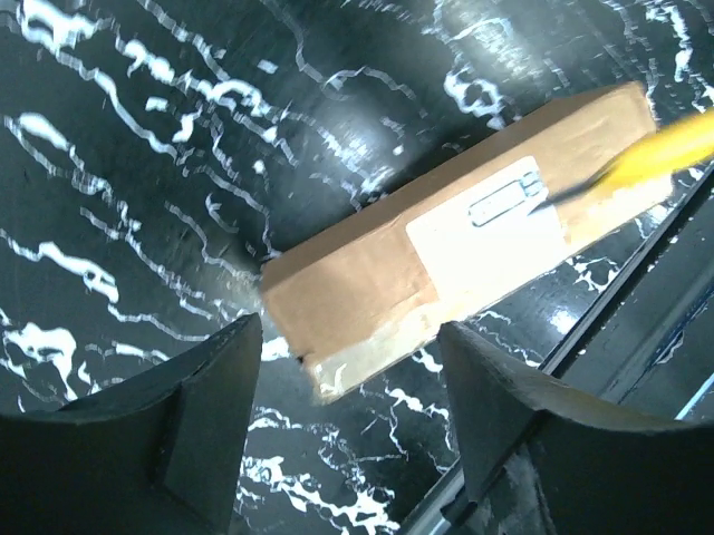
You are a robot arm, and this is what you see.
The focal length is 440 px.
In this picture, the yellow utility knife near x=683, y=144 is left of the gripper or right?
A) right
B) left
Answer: A
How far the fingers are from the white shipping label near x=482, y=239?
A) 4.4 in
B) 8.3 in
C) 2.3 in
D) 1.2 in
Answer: A
